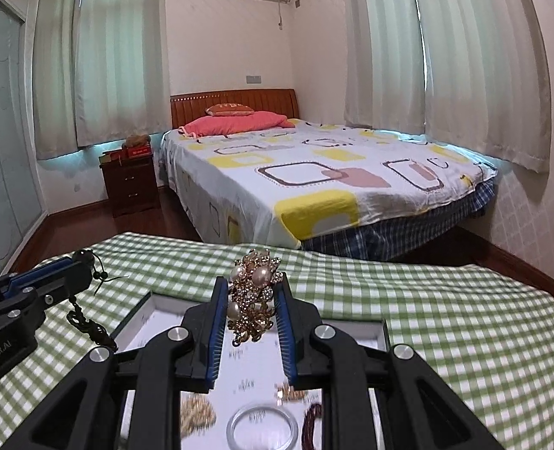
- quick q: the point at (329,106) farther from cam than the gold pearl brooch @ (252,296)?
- yes
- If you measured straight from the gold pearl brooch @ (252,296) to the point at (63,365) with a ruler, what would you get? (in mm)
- Straight-line distance, the gold pearl brooch @ (252,296) to the point at (63,365): 339 millimeters.
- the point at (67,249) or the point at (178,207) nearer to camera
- When the point at (67,249) and the point at (178,207) are compared by distance to the camera, the closer is the point at (67,249).
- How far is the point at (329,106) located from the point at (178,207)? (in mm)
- Straight-line distance, the point at (329,106) to the point at (178,207): 1680 millimeters.
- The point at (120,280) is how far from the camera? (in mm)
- The camera depth at the point at (120,280) is 414 millimeters.
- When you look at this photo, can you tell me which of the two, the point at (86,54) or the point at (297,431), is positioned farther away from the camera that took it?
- Between the point at (86,54) and the point at (297,431), the one lying at greater depth is the point at (86,54).
